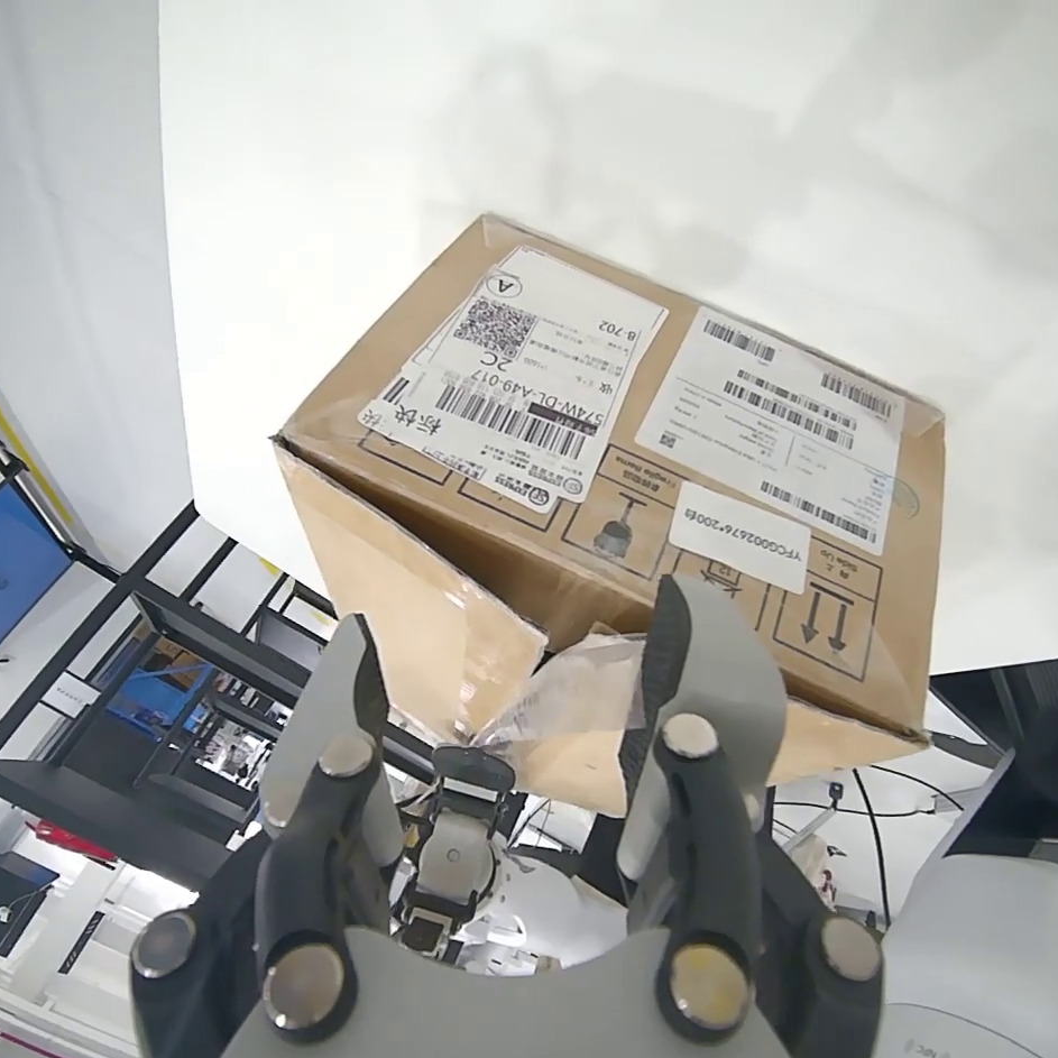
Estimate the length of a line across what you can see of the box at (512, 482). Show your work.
True size ≈ 24.2 cm
Endpoints: (278, 453), (939, 536)
Size in pixels = √((939 − 278)² + (536 − 453)²) = 666 px
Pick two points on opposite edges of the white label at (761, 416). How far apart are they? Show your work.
True size ≈ 9.8 cm
Endpoints: (668, 372), (893, 479)
Size in pixels = √((893 − 668)² + (479 − 372)²) = 249 px
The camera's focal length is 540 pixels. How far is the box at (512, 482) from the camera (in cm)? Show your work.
Distance = focal length × true size / size in pixels = 540 × 24.2 / 666 = 19.6 cm
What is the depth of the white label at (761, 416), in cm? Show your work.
Distance = focal length × true size / size in pixels = 540 × 9.8 / 249 = 21.3 cm
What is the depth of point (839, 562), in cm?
18.7
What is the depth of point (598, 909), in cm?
58.5
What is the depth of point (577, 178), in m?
0.223
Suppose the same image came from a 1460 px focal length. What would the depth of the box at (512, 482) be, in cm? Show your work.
Distance = focal length × true size / size in pixels = 1460 × 24.2 / 666 = 53.1 cm
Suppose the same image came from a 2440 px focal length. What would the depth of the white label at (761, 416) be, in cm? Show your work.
Distance = focal length × true size / size in pixels = 2440 × 9.8 / 249 = 96.0 cm
